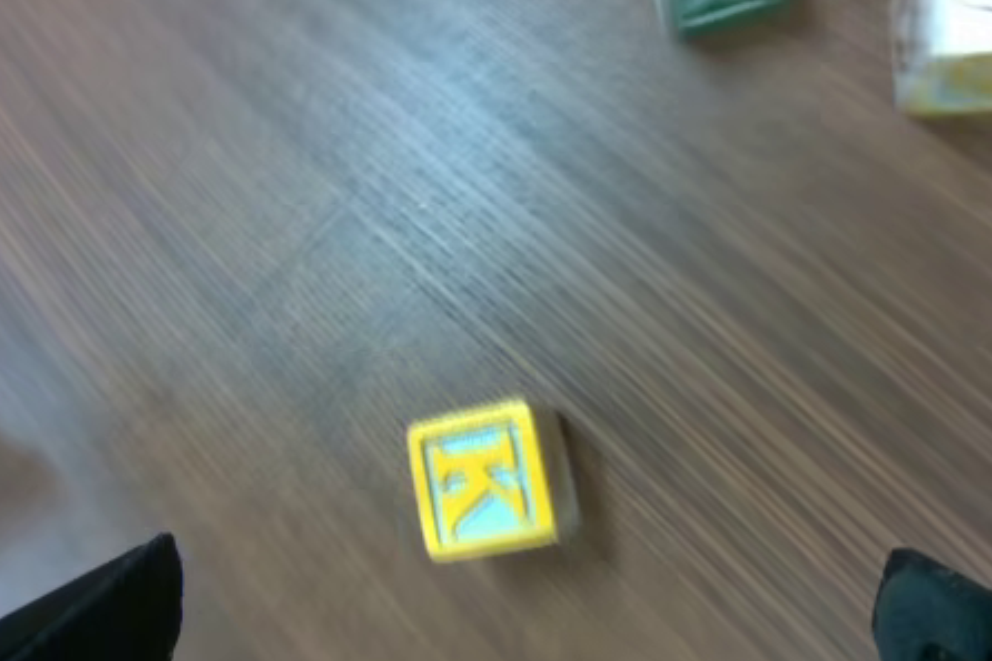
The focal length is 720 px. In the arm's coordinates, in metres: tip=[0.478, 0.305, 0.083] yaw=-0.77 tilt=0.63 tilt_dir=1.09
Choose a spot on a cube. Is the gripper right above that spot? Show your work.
Cube: at (483, 452)
Going straight down, the gripper lands at: (604, 514)
Offset right in the image ~ -0.024 m
Offset up in the image ~ 0.016 m
Image right, in the arm's axes = (cos(yaw), sin(yaw)) = (cos(-0.77), sin(-0.77)) = (0.718, -0.696)
Image up, in the arm's axes = (-sin(yaw), cos(yaw)) = (0.696, 0.718)
Move = offset right * image right + offset up * image up = -0.024 * (0.718, -0.696) + 0.016 * (0.696, 0.718) = (-0.006, 0.028) m
Goal = tip + move = (0.478, 0.305) + (-0.006, 0.028) = (0.472, 0.333) m
Length of the move = sqrt((-0.006)**2 + 0.028**2) = 0.029 m
Lined up (within 0.02 m)? 0.029 >= 0.02, so no
